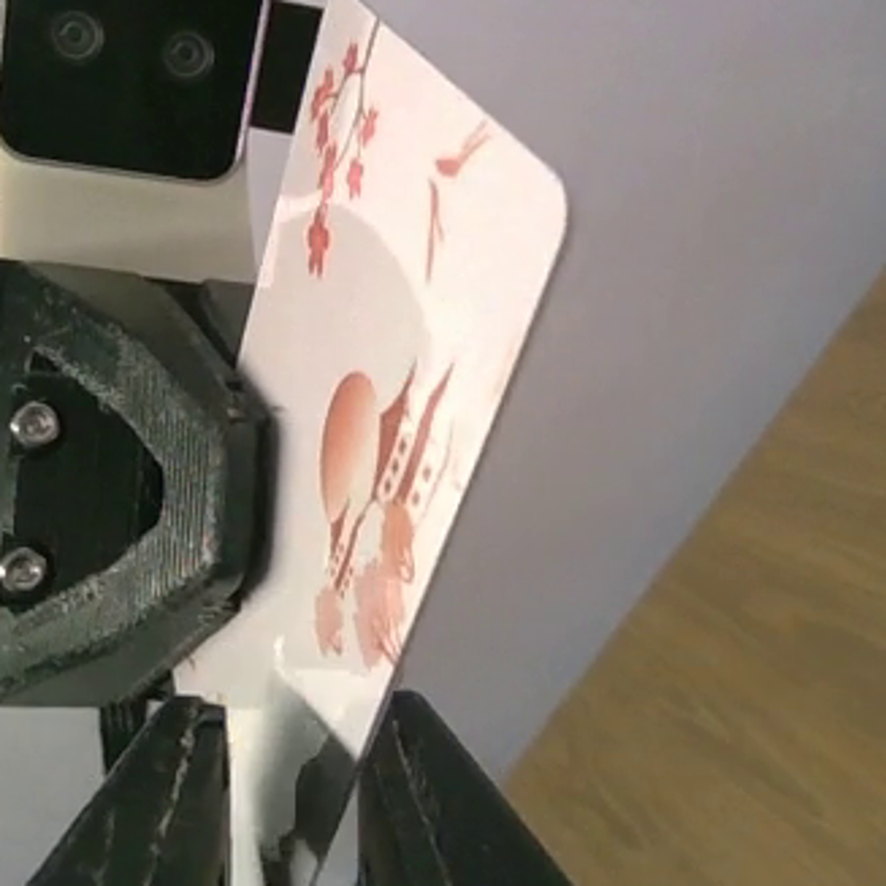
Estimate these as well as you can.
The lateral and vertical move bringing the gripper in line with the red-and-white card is 0.010 m right and 0.046 m up.
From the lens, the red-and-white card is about 0.085 m away.
